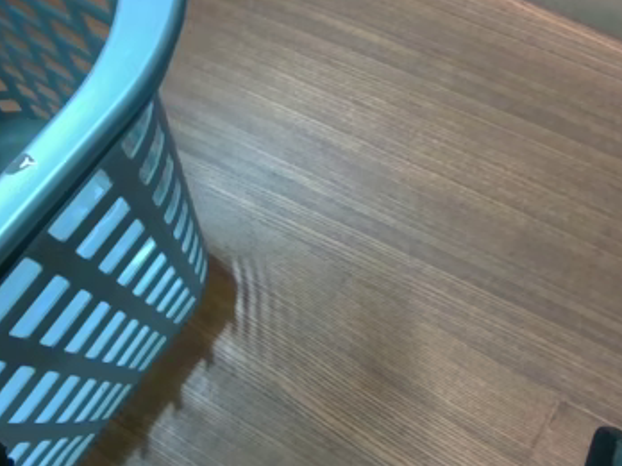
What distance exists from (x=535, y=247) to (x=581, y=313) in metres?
0.056

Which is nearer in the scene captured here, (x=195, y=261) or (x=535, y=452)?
(x=195, y=261)

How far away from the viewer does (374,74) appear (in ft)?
1.604

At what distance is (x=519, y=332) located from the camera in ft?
1.323

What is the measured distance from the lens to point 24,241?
0.146 meters

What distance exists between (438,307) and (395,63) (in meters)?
0.211

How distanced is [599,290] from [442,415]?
143 mm

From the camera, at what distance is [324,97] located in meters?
0.484

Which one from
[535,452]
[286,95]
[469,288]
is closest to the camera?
[535,452]

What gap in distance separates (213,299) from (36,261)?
0.799 ft

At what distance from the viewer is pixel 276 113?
1.581 feet

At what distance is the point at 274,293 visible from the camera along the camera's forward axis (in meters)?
0.425

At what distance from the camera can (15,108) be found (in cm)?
43.6

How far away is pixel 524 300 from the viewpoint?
0.411 metres

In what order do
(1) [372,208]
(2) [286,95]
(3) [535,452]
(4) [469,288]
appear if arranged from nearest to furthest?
1. (3) [535,452]
2. (4) [469,288]
3. (1) [372,208]
4. (2) [286,95]

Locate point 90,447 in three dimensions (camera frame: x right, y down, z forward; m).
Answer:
(-0.142, 0.138, 0.362)

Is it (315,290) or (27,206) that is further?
(315,290)

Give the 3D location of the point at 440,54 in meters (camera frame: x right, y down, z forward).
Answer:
(0.108, -0.148, 0.491)

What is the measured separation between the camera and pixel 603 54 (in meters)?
0.480

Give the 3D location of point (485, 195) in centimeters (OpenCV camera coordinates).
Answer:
(13.1, -2.8, 44.2)

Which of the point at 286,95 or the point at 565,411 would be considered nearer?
the point at 565,411

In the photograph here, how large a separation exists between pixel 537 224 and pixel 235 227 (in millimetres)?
226

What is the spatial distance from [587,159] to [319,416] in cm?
27.9
